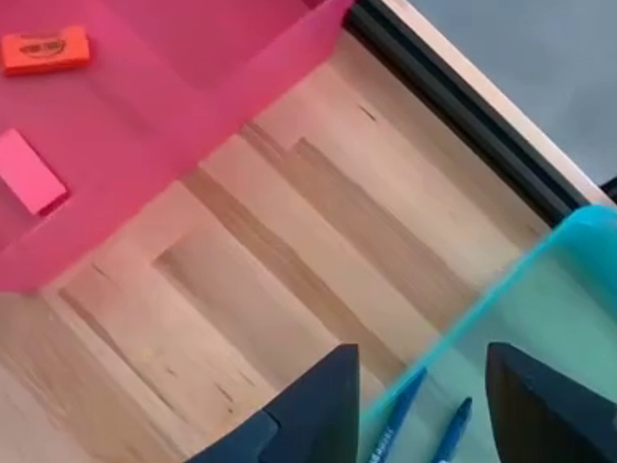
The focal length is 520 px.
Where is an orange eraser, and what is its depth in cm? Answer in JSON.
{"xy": [32, 53], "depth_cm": 29.0}
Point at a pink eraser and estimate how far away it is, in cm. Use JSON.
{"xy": [11, 158], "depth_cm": 28.0}
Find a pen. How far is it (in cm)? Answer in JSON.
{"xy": [457, 425], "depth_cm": 29.3}
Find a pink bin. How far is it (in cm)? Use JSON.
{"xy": [202, 51], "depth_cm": 31.4}
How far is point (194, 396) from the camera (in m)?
0.28
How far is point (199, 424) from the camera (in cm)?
27.9
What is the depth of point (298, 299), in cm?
29.7
